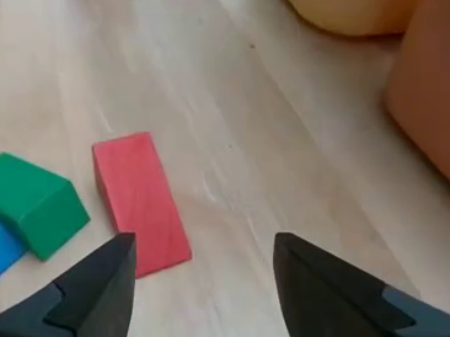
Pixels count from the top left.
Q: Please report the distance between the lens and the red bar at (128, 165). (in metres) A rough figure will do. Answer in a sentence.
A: From the lens, the red bar at (128, 165) is about 0.19 metres away.
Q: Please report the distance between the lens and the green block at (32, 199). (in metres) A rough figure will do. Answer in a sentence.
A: From the lens, the green block at (32, 199) is about 0.17 metres away.
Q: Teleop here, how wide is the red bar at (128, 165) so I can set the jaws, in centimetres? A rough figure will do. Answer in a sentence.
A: The real-world width of the red bar at (128, 165) is close to 3 centimetres.
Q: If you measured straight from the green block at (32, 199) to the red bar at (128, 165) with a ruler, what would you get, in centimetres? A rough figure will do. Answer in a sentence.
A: Measured point to point, the green block at (32, 199) and the red bar at (128, 165) are 5 centimetres apart.
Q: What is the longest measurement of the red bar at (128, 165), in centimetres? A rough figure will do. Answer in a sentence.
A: The longest side of the red bar at (128, 165) is approximately 6 centimetres.
